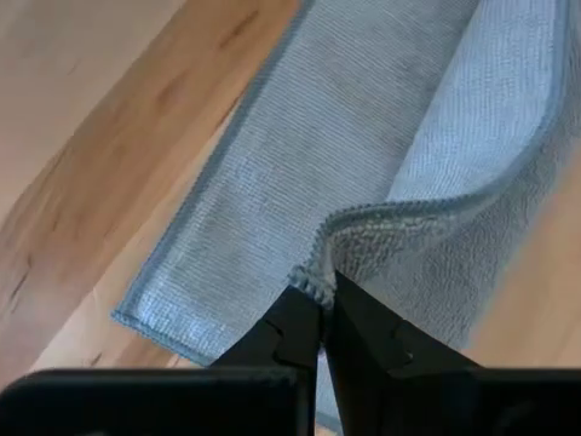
**Question:** What depth would a depth sensor at the camera report for the spot at pixel 195,55 in cm? Roughly is fine. Digits only.
**Answer:** 17

**Question:** From this vantage point, how far off is the spot at pixel 197,138 in cm? Roughly is fine. Digits only.
**Answer:** 17

**Question:** What distance is the spot at pixel 97,271 from the camera at in cm? Roughly is fine. Digits only.
**Answer:** 16

**Question:** Along the viewing direction, how far away is the spot at pixel 385,53 in cm? Roughly is fine. Digits only.
**Answer:** 19

**Question:** what depth is the spot at pixel 22,80 at
[cm] Roughly is fine. Digits only.
**Answer:** 15

**Question:** What's the z-distance of the spot at pixel 235,159 from the camera in cm? Roughly is fine. Digits only.
**Answer:** 17

**Question:** quick q: the spot at pixel 47,103 under 30 cm from the cam? Write 1 for yes and 0 for no.
**Answer:** 1

**Question:** Could you tell me how far apart the spot at pixel 235,159 and the spot at pixel 97,271 really are in cm? Roughly is fine. Digits only.
**Answer:** 7

